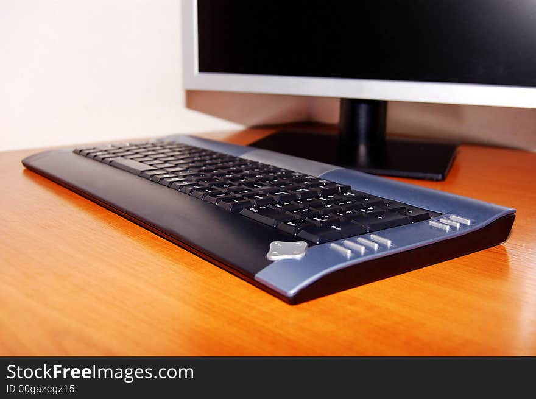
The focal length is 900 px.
Measured point to point, the monitor stand near 365,144 and the computer keyboard near 278,212 are 0.36 meters apart.
In this image, the depth of the computer keyboard is roughly 0.61 meters.
The camera's distance to pixel 88,97 comes out to 1.01 meters.
Seen from the camera, of the monitor stand and pixel 338,290 the further one is the monitor stand.
